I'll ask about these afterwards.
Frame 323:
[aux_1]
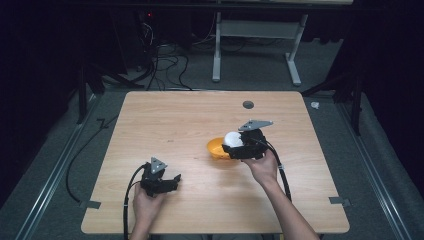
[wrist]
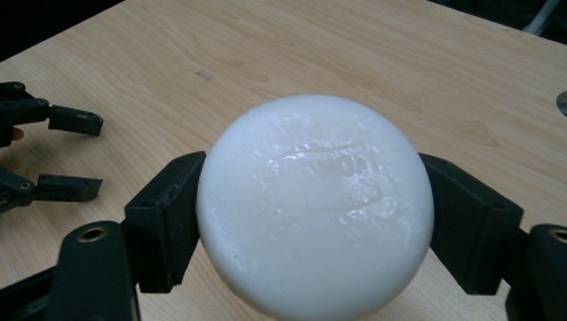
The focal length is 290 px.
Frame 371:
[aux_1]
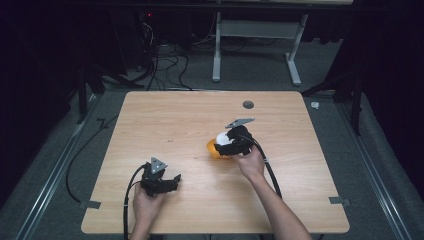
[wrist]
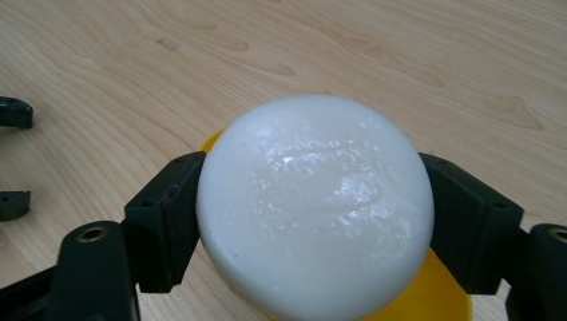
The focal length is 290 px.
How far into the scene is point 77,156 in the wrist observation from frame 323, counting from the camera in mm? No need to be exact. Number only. 272
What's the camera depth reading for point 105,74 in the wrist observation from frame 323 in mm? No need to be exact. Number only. 335
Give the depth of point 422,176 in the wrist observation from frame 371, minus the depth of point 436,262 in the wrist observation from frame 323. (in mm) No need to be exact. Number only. -118
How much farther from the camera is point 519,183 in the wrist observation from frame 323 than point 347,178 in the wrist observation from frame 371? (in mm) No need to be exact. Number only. 149
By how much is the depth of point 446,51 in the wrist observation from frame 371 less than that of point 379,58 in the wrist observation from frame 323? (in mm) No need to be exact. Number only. 88
